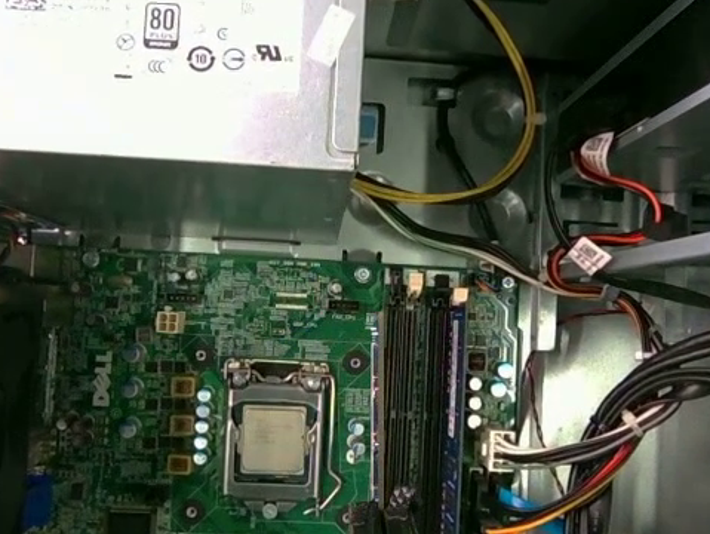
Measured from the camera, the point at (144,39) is 0.149 m away.
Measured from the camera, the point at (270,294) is 0.286 m away.
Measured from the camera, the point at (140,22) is 0.149 m away.
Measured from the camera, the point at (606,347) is 0.310 m away.
